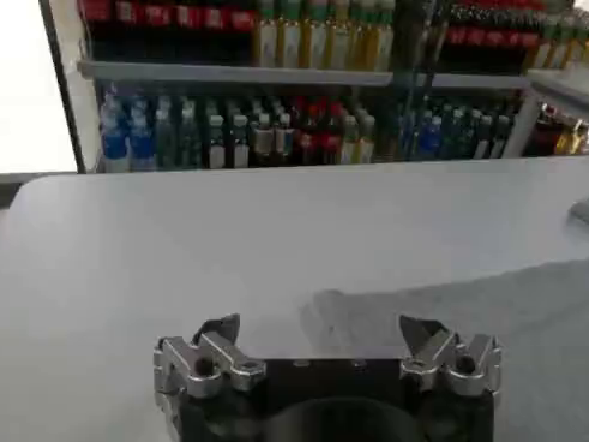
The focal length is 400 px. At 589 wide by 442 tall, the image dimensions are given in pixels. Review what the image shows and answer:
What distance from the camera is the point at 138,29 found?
101.3 centimetres

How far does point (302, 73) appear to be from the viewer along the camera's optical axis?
114.5 cm

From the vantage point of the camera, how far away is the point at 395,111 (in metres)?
1.274

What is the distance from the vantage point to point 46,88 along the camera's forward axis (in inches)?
61.96

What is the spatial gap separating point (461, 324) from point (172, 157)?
104.9 centimetres

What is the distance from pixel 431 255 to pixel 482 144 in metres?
1.292

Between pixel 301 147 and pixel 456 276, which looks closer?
pixel 456 276

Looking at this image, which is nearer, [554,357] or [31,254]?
[554,357]

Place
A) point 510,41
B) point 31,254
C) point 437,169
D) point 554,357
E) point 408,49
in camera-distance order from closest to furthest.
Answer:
1. point 554,357
2. point 31,254
3. point 437,169
4. point 408,49
5. point 510,41

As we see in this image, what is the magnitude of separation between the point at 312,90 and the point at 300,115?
14.2cm

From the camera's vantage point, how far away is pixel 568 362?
264 millimetres

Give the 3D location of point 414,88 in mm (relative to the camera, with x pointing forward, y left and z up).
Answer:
(1178, -358, 395)

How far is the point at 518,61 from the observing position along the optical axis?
1370mm

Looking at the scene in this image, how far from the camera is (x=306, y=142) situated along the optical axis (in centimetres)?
126.5

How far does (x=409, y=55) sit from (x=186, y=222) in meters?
1.042

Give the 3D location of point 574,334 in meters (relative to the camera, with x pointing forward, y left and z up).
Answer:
(0.286, -0.206, -0.084)

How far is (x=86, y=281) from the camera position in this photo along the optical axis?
285 mm

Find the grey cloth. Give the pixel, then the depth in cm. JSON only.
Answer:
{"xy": [514, 306], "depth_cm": 30.6}
